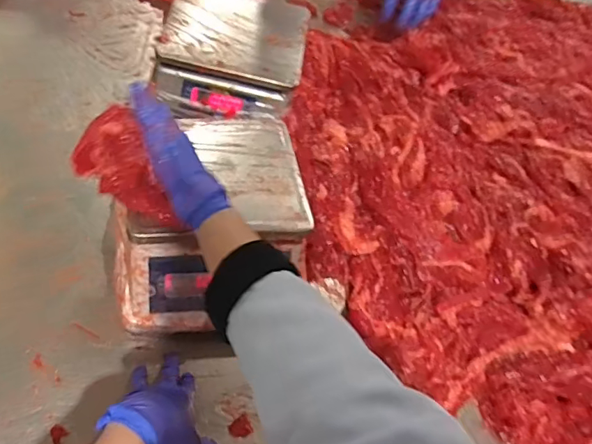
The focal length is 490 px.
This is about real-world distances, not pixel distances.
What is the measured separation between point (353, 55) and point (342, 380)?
28.16 inches

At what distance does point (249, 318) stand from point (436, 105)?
0.63 metres

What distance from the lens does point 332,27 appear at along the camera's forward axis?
0.97m

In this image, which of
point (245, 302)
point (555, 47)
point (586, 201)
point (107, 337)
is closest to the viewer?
point (245, 302)

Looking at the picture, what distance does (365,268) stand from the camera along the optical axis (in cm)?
70.1

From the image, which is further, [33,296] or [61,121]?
[61,121]

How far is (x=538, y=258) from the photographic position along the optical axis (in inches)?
28.87

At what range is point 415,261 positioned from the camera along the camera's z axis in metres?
0.71

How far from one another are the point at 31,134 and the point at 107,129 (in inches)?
11.77

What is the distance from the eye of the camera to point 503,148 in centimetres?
82.7

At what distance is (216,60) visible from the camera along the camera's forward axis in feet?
2.34

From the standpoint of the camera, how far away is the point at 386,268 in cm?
70.7

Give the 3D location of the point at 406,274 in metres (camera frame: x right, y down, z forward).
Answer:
(0.140, 0.070, 0.710)

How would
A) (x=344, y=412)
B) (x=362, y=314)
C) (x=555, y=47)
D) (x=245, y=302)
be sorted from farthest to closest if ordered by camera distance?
(x=555, y=47)
(x=362, y=314)
(x=245, y=302)
(x=344, y=412)

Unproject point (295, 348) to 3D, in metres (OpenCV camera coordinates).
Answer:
(-0.003, 0.086, 0.348)

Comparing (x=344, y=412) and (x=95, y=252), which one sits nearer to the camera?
(x=344, y=412)

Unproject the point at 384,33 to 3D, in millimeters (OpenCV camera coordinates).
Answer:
(160, -360, 970)

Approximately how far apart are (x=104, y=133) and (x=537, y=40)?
0.84 metres

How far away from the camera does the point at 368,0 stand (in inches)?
40.64

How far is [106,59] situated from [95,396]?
0.56m

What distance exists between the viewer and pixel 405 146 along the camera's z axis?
76.1 cm

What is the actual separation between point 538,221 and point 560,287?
91mm

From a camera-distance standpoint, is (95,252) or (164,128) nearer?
(164,128)
